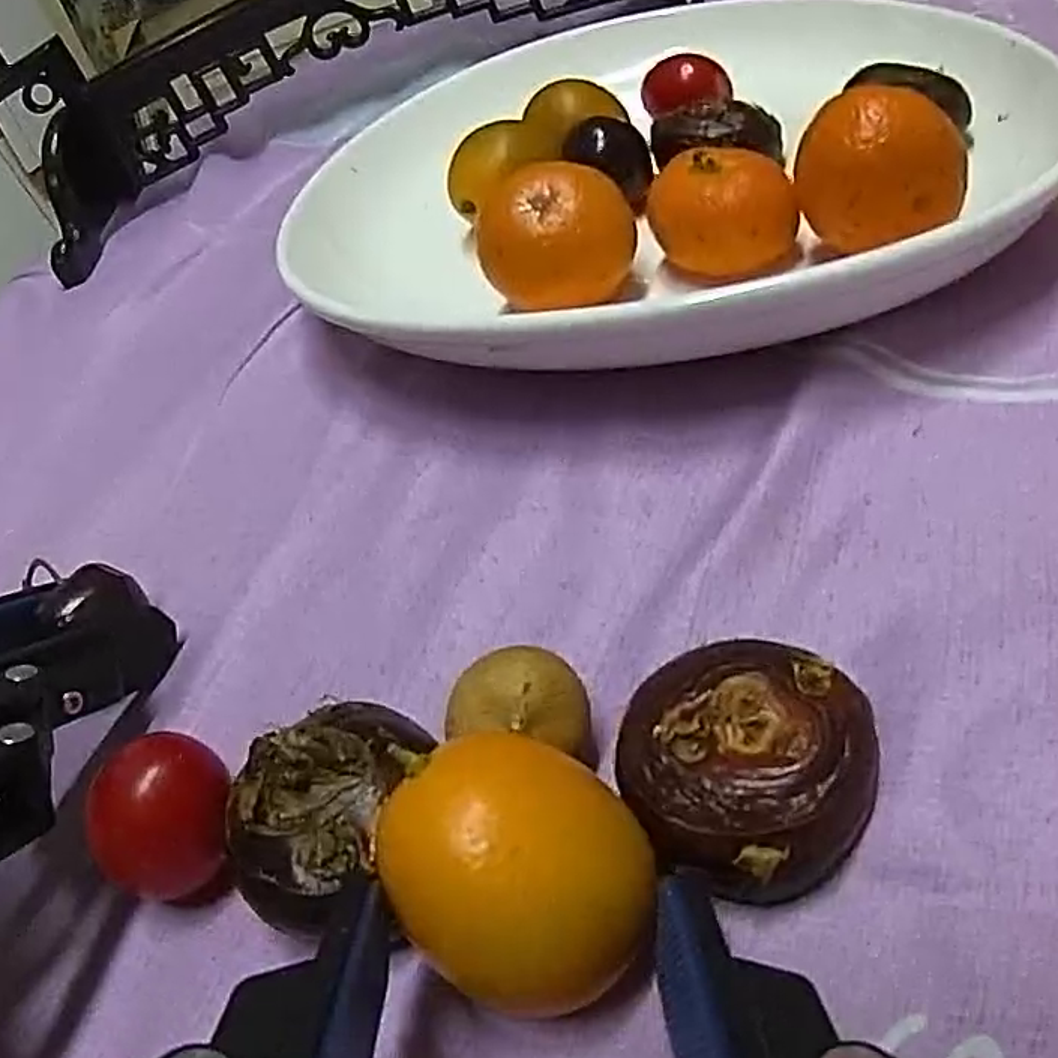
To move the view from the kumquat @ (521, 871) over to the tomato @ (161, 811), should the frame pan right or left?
left

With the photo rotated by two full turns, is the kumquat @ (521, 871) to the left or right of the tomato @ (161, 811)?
right

